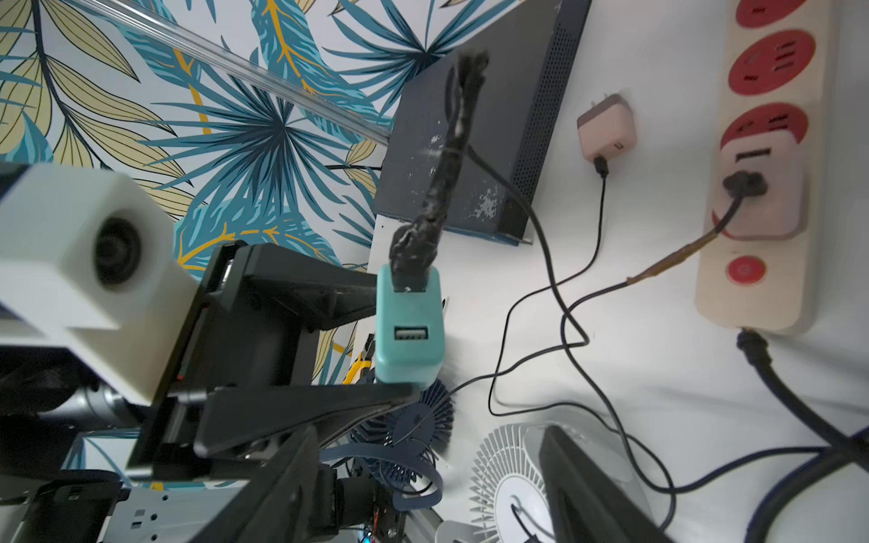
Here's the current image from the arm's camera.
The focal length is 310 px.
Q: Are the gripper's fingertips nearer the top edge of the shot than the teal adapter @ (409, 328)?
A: no
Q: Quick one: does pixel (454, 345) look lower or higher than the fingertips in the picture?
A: higher
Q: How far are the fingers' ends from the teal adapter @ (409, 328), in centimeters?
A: 3.6 centimeters
